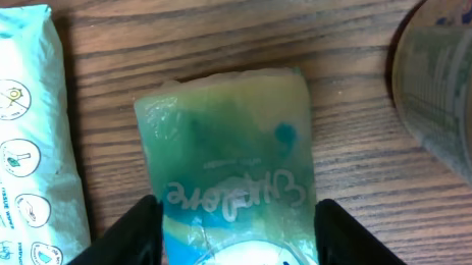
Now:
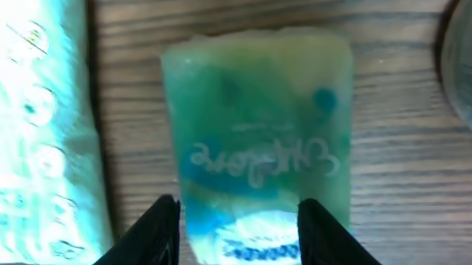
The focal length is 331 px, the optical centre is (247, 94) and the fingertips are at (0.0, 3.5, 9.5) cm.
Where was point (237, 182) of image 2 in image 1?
[213, 216]
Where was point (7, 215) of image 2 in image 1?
out of view
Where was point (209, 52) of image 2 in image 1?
[177, 97]
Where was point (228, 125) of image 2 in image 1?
[200, 164]
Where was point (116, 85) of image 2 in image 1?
[96, 131]
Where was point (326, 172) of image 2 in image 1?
[294, 201]
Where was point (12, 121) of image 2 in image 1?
out of view
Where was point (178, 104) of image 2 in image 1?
[153, 147]
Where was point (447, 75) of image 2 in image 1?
[398, 102]
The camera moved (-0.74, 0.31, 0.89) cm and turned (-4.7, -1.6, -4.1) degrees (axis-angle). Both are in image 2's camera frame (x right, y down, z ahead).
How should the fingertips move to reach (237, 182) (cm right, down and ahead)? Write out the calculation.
Same point in image 1: (213, 216)
Lens distortion: small
With the camera's turn undone = (213, 216) rotated by (4.7, 1.6, 4.1) degrees = (216, 183)
Disparity in x = 216 - 237 = -21 px
Pixels from centre = 216 - 247 = -31 px
Depth = (focal length * move right - pixels from centre * move ahead) / disparity = (331 * (-0.74) - (-31) * 0.89) / (-21) = (-244.94 - (-27.59)) / (-21) = -217.35 / (-21) = 10.3 cm
Right of the camera = (x - centre x) * depth / focal length = (237 - 247) * 10.3 / 331 = -0.3 cm
Down from the camera = (y - centre y) * depth / focal length = (182 - 94) * 10.3 / 331 = 2.7 cm
Offset = (right, down, depth) - fingertips = (-0.3, 2.7, 10.3) - (0.0, 3.5, 9.5) = (-0.3, -0.8, 0.8) cm
Between the fingers? maybe
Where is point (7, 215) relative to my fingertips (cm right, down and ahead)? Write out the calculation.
Same point in image 1: out of view, so can't triangulate
Estimated depth ≈ 11.5 cm
Right of the camera = (x - centre x) * depth / focal length = (7 - 247) * 11.5 / 331 = -8.3 cm
Down from the camera = (y - centre y) * depth / focal length = (215 - 94) * 11.5 / 331 = 4.2 cm
Offset = (right, down, depth) - fingertips = (-8.3, 4.2, 11.5) - (0.0, 3.5, 9.5) = (-8.3, 0.7, 2.0) cm
Between the fingers? no
